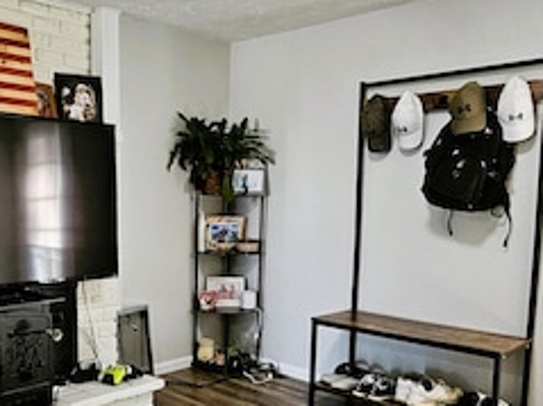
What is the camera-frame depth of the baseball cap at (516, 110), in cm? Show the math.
Edge pixels: (515, 75), (515, 145)
Physical span parallel to the image plane ≈ 33.1 cm
Span in the image = 145 − 75 = 70 px
Focal length ≈ 600 px
Distance from the camera = focal length × physical span / span in the image = 600 × 33.1 / 70 = 283.7 cm
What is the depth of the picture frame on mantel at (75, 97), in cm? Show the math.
Edge pixels: (78, 74), (78, 121)
Physical span parallel to the image plane ≈ 26.2 cm
Span in the image = 121 − 74 = 47 px
Distance from the camera = focal length × physical span / span in the image = 600 × 26.2 / 47 = 334.5 cm
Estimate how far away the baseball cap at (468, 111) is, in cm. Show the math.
Edge pixels: (468, 82), (468, 134)
Physical span parallel to the image plane ≈ 25.6 cm
Span in the image = 134 − 82 = 52 px
Distance from the camera = focal length × physical span / span in the image = 600 × 25.6 / 52 = 295.4 cm
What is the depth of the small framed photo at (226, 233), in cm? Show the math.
Edge pixels: (202, 233), (244, 233)
Physical span parallel to the image plane ≈ 28.4 cm
Span in the image = 244 − 202 = 42 px
Distance from the camera = focal length × physical span / span in the image = 600 × 28.4 / 42 = 405.7 cm
